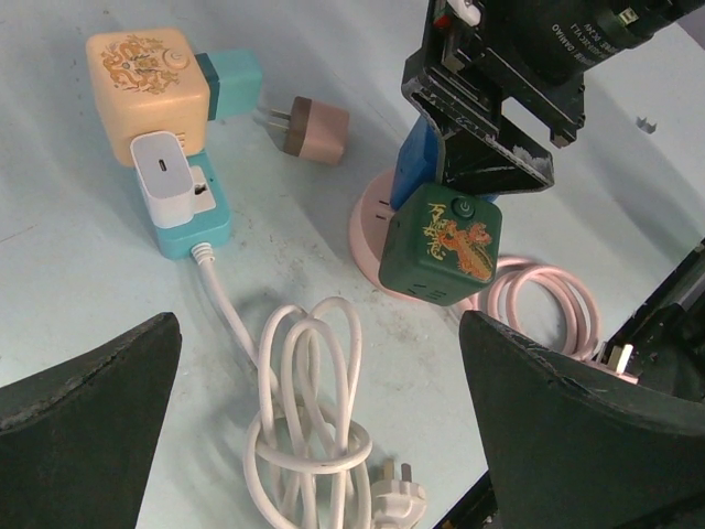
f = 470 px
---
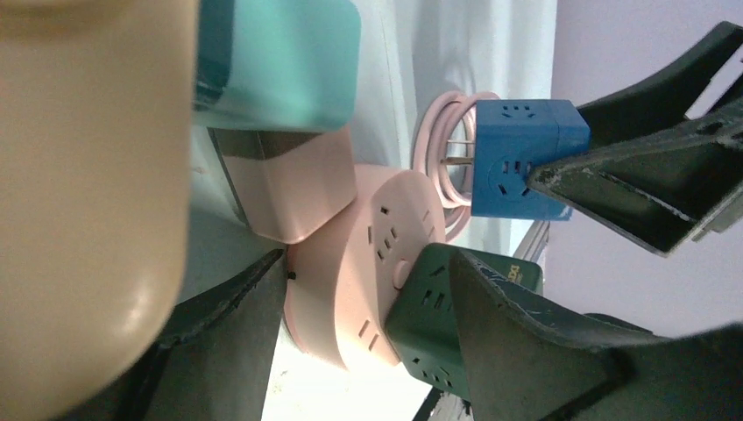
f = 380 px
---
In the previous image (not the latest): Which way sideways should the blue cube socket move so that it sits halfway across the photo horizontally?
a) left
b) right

b

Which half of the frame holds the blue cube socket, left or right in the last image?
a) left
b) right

b

